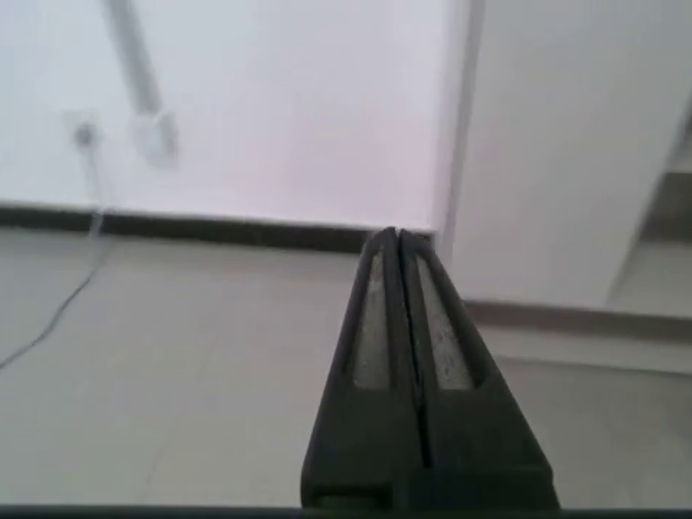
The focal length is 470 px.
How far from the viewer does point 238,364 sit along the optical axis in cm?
83.7

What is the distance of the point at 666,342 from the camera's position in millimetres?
820

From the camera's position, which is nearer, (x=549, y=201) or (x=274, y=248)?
(x=549, y=201)

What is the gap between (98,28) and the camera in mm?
864

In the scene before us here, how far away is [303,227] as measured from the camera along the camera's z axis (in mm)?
1039

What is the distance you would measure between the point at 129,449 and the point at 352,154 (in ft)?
2.101

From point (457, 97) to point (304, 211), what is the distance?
511 millimetres

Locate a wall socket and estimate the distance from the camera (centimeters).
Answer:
[82, 133], 98.2 centimeters

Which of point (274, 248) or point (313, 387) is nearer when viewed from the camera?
point (313, 387)

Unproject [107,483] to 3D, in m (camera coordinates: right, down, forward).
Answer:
(-0.345, 0.324, 0.679)

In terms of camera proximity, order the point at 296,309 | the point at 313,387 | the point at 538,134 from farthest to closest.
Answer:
the point at 296,309
the point at 313,387
the point at 538,134

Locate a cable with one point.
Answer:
(32, 342)

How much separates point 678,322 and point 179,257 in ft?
3.308

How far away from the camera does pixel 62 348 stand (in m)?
0.877

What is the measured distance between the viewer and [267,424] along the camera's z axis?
2.443 feet

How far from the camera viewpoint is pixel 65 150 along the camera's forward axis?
1020mm

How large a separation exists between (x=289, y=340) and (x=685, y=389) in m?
0.693

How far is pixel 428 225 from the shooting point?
98.7 cm

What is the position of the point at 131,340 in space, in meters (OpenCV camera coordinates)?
(-0.401, 0.152, 0.886)

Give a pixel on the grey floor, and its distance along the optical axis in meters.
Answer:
(159,359), 0.851 meters
